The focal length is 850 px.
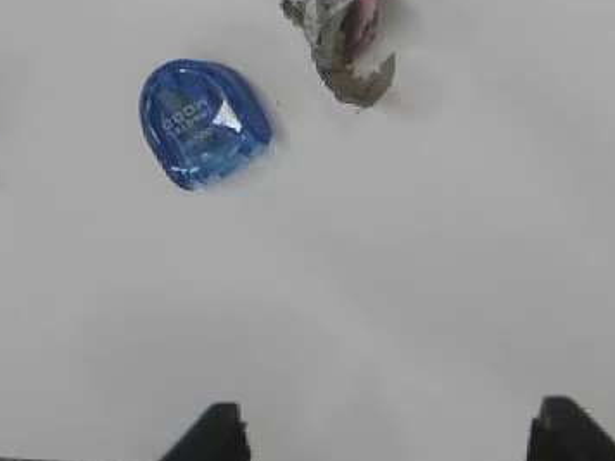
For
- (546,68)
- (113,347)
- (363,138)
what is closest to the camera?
(546,68)

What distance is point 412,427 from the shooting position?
293 millimetres

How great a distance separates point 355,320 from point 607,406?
0.09m

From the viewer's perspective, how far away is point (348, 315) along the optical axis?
29.4 cm

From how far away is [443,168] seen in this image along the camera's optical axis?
0.911ft

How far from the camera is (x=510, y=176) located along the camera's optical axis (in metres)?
0.27

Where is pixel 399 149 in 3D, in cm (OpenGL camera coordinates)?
(3.1, 2.7, -28.1)

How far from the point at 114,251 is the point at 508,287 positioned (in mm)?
142

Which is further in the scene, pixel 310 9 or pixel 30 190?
pixel 30 190

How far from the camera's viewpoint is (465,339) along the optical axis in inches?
11.15

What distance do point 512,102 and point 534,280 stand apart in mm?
59

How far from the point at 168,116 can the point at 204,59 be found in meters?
0.03

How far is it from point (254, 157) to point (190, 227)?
0.04 meters

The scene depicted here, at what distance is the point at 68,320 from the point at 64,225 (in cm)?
3.6

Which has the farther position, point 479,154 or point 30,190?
point 30,190

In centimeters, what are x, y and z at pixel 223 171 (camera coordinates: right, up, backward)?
(-2.8, 1.9, -28.6)

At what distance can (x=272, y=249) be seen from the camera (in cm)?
29.9

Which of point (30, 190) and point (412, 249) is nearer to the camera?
point (412, 249)

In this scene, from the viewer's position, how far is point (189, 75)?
28.0 centimetres

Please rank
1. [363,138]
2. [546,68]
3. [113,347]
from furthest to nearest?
[113,347], [363,138], [546,68]

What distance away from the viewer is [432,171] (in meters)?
0.28

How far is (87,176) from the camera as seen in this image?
31.5cm

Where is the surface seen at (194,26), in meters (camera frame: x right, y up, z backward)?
(-0.038, 0.069, -0.296)
